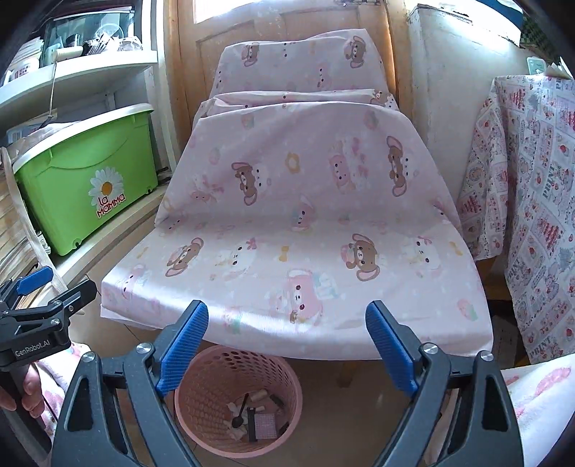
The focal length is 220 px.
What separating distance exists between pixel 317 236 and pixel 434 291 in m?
0.19

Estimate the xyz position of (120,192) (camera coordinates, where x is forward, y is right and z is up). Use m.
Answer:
(0.455, -0.448, 0.134)

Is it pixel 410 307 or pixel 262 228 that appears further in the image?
pixel 262 228

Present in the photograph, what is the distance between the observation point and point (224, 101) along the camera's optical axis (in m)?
0.39

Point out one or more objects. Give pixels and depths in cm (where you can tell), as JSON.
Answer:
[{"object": "printed tablecloth", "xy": [532, 201]}, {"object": "trash", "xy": [258, 418], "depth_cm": 41.6}]

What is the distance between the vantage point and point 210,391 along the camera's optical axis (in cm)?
40.6

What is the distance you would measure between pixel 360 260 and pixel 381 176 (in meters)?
0.15

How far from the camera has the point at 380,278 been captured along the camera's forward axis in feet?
0.81

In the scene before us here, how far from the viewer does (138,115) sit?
0.43m

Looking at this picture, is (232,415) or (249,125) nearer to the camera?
(249,125)

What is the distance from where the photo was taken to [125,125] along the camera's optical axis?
401mm

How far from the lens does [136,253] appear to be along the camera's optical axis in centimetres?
34.6

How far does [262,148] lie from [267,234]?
143mm

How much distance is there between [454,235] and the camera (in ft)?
0.94

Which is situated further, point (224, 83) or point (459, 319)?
point (224, 83)

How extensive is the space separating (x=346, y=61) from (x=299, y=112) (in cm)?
25.3

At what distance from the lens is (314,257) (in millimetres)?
294

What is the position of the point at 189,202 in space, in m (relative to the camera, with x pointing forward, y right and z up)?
(0.410, -0.197, 0.080)
